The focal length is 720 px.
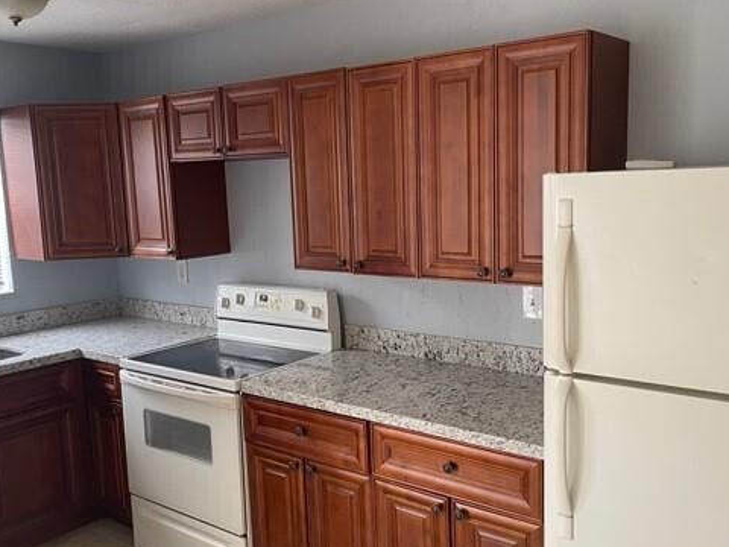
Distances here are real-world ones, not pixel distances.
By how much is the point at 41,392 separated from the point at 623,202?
272 cm

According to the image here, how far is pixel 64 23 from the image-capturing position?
10.9 ft

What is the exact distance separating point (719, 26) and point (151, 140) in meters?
2.41

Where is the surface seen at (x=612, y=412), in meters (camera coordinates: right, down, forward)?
(0.60, 0.33, 1.74)

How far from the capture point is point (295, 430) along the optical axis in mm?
2603

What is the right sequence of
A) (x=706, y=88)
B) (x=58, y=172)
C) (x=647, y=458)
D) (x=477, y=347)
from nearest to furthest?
1. (x=647, y=458)
2. (x=706, y=88)
3. (x=477, y=347)
4. (x=58, y=172)

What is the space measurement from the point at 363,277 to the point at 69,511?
6.04ft

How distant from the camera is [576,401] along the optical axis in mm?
1783

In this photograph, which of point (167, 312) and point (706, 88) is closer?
point (706, 88)

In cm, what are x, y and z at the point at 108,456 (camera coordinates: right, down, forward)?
(-122, 87, 343)

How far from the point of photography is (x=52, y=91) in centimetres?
391

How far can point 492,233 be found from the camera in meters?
2.39

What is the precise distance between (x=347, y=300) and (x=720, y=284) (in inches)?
71.9

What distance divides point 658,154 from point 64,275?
3110 mm

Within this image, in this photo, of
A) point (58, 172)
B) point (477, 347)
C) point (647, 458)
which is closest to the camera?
point (647, 458)

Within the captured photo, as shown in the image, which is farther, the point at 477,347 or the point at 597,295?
the point at 477,347

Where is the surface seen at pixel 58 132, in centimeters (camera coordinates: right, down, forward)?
(-148, -68, 350)

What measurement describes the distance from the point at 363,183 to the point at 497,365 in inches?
33.5

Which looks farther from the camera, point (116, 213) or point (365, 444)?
point (116, 213)

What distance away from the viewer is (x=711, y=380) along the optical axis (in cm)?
160

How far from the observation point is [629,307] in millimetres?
1692

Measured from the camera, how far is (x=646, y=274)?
166 centimetres

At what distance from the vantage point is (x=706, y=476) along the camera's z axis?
1.63 metres
